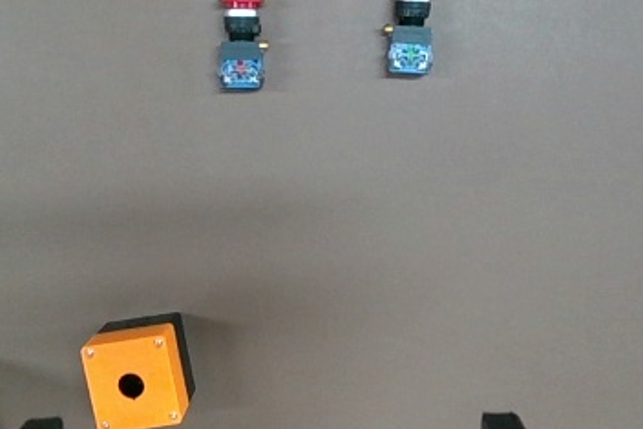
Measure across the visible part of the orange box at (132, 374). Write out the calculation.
True size ≈ 8.6 cm
Edges: (86, 382), (189, 366)
Apparent size = √((189 − 86)² + (382 − 366)²) = 104 px
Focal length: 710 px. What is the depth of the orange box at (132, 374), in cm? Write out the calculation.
Distance = focal length × true size ÷ apparent size = 710 × 8.6 ÷ 104 = 58.7 cm
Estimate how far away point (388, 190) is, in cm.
62.4
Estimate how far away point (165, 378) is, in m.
0.59
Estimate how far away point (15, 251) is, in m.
0.64
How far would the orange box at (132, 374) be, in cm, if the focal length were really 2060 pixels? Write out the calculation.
Distance = focal length × true size ÷ apparent size = 2060 × 8.6 ÷ 104 = 170.3 cm
